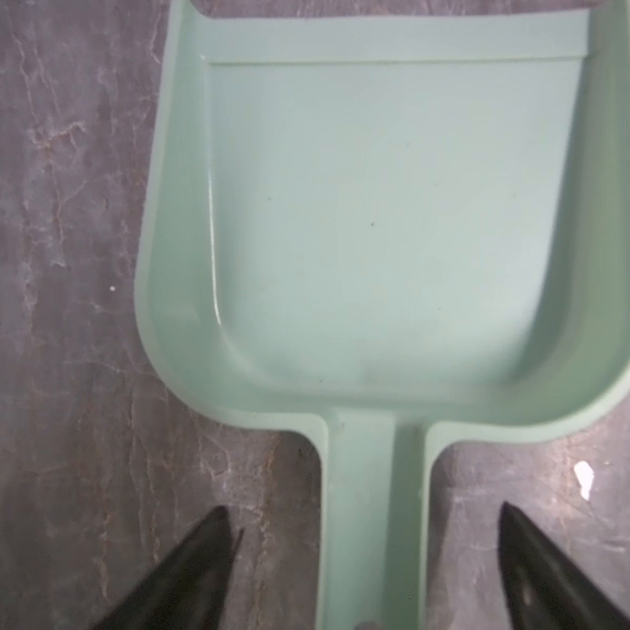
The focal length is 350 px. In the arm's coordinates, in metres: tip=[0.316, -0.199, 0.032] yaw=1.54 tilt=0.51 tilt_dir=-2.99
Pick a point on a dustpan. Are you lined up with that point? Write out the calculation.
Dustpan: pixel (400, 272)
Going straight down, the gripper lands at: (372, 480)
Error right in the picture ≈ 0.010 m
Error up in the picture ≈ 0.065 m
Picture right, in the arm's axes = (cos(yaw), sin(yaw)) = (cos(1.54), sin(1.54)) = (0.031, 1.000)
Picture up, in the arm's axes = (-sin(yaw), cos(yaw)) = (-1.000, 0.031)
Move = error right * picture right + error up * picture up = 0.010 * (0.031, 1.000) + 0.065 * (-1.000, 0.031) = (-0.065, 0.012) m
Target = tip + move = (0.316, -0.199) + (-0.065, 0.012) = (0.251, -0.187) m
Distance to move = sqrt((-0.065)^2 + 0.012^2) = 0.066 m
Lined up (within 0.02 m)? 0.066 >= 0.02, so no
